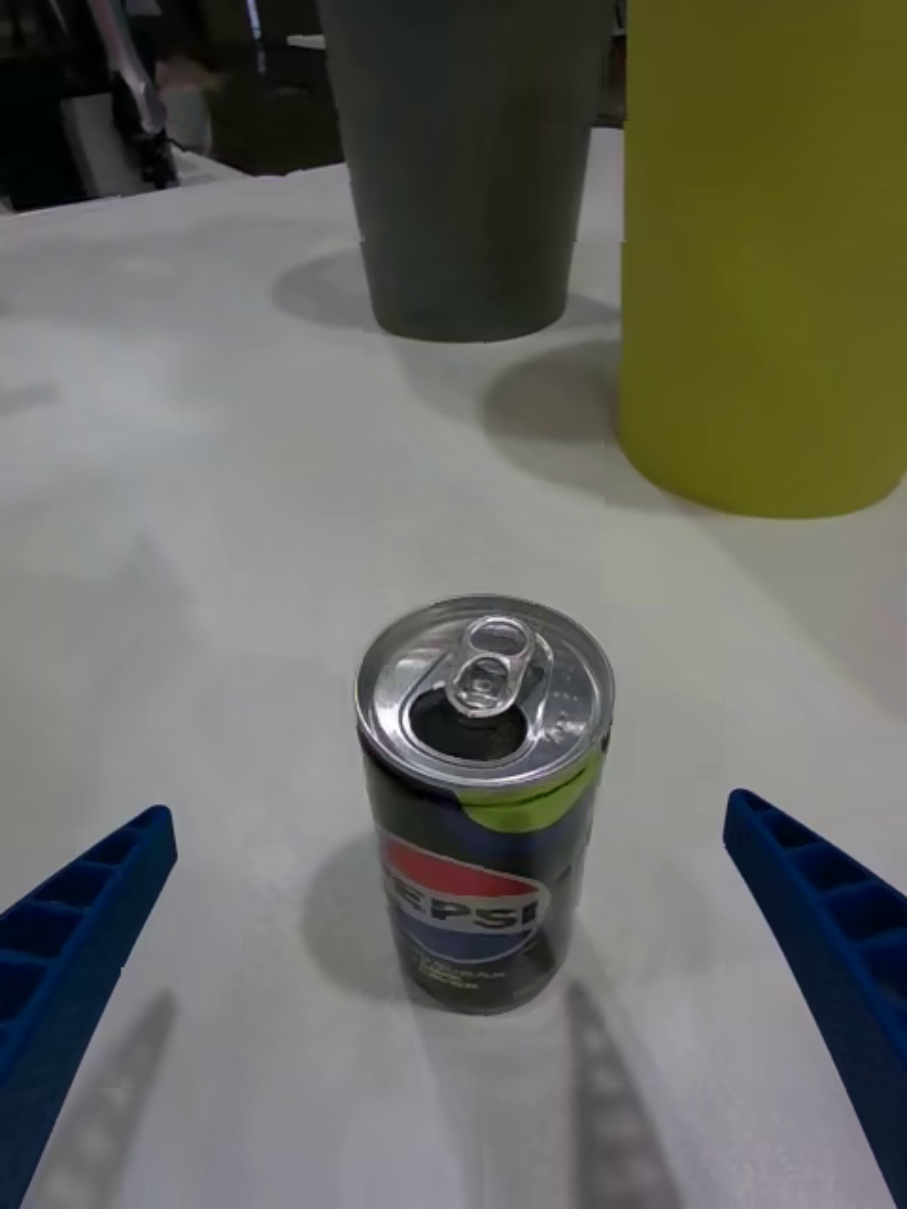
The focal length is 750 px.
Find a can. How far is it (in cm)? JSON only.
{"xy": [484, 801], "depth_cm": 13.2}
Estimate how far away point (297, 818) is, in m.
0.241
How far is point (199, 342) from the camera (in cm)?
55.5
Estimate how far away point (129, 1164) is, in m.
0.171
